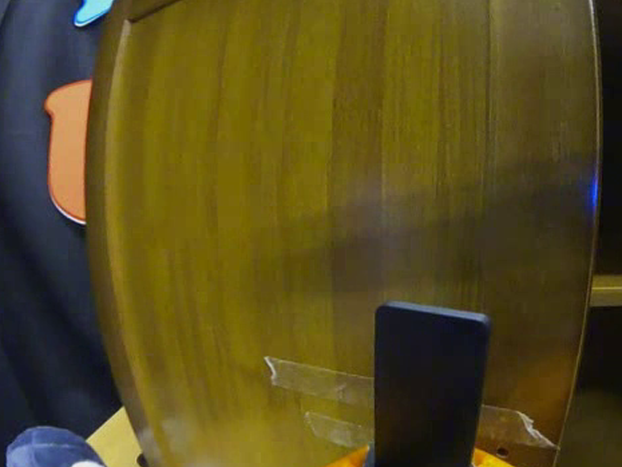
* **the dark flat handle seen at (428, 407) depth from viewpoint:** 10.0 centimetres
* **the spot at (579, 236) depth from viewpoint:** 11.0 centimetres
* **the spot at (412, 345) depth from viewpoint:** 10.2 centimetres
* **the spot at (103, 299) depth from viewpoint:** 23.3 centimetres
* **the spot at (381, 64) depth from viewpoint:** 13.6 centimetres
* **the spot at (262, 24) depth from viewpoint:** 15.5 centimetres
